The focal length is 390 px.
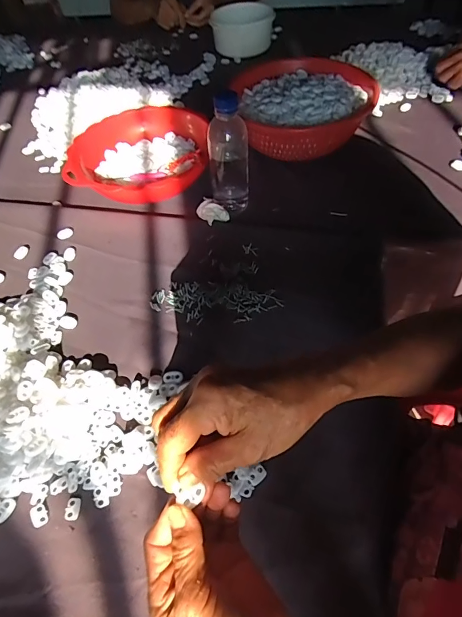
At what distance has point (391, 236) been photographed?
59.7 centimetres

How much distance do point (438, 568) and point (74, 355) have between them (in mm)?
409

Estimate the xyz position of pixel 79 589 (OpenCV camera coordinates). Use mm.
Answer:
(-128, 238, 333)

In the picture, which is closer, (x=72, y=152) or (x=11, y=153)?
(x=72, y=152)

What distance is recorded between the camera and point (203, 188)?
2.478ft

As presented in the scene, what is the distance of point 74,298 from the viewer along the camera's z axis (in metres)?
0.53

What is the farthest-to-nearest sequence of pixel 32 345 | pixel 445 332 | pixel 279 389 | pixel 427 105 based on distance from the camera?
pixel 427 105 > pixel 32 345 > pixel 445 332 > pixel 279 389

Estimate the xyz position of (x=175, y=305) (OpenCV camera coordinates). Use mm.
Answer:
(-72, -3, 509)

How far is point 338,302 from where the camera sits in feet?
1.60

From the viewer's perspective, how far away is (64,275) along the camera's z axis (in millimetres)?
551

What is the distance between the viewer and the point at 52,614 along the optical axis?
32.4cm

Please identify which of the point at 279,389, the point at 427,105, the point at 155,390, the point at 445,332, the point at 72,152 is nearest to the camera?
the point at 279,389

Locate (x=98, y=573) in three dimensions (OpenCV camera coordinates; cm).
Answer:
(-11.5, 22.9, 34.1)

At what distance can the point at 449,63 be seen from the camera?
77.6cm

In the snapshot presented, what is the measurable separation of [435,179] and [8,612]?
77.2 cm

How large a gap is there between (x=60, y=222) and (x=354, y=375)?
0.53 meters

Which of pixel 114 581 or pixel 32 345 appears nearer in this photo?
pixel 114 581

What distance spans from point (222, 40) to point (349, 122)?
0.59 metres

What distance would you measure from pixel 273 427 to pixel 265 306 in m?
0.27

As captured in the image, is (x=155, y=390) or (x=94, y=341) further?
(x=94, y=341)

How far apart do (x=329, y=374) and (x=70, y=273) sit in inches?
16.66

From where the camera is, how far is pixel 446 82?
811mm

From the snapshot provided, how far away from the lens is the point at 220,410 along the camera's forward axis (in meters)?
0.23
